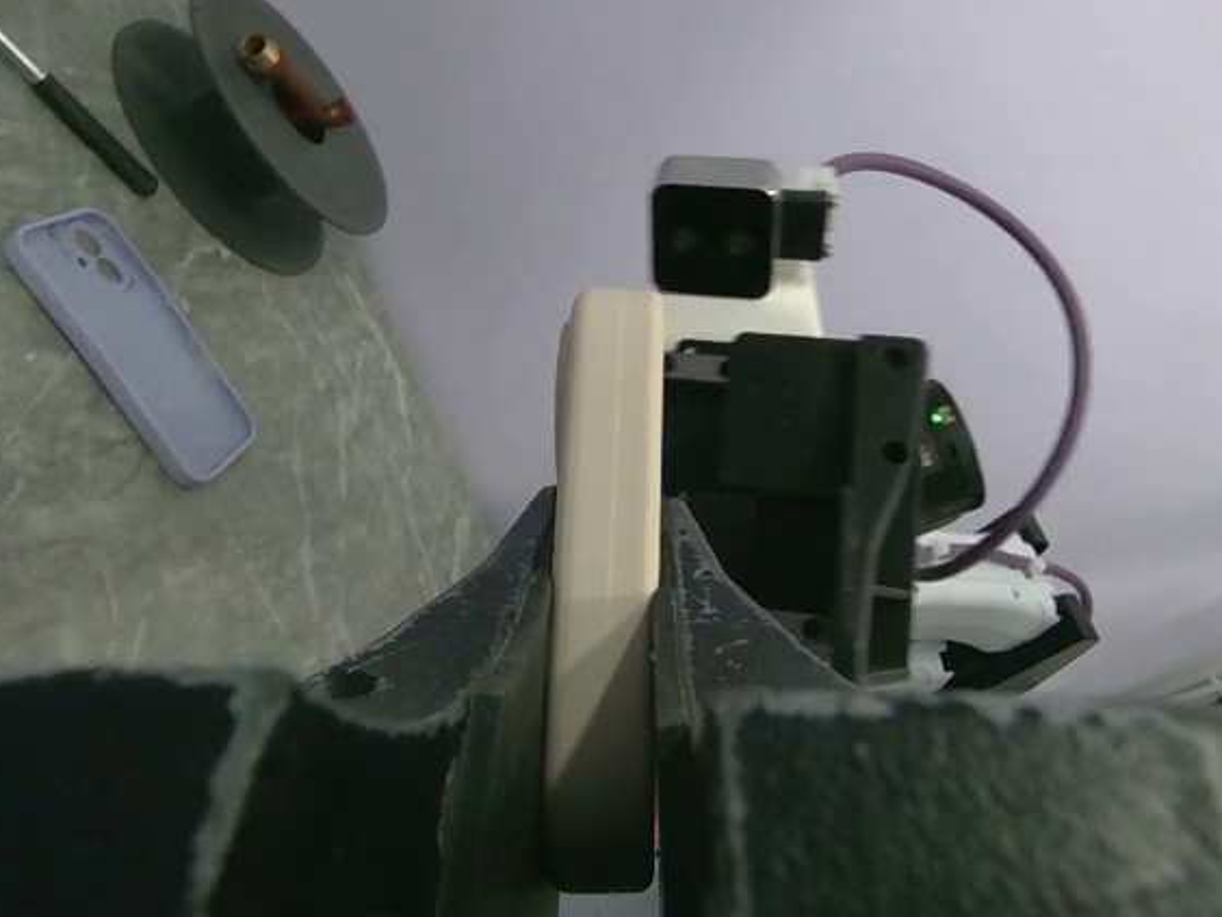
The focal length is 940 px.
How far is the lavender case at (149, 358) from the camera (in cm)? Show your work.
Physical size ≈ 15.3 cm
Edge pixels: (44, 220), (228, 462)
Apparent size = √((228 - 44)² + (462 - 220)²) = 304 px
Depth = focal length × physical size / apparent size = 940 × 15.3 / 304 = 47.3 cm
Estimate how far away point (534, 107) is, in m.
0.828
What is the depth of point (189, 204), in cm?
60.1
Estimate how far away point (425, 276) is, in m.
0.857
